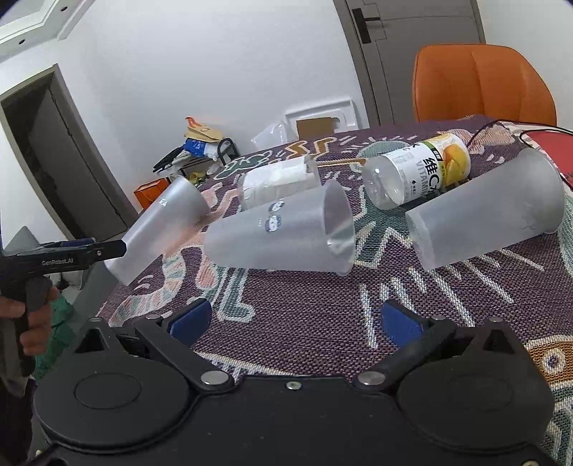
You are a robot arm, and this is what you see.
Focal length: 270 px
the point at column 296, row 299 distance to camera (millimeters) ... 248
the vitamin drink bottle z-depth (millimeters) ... 259
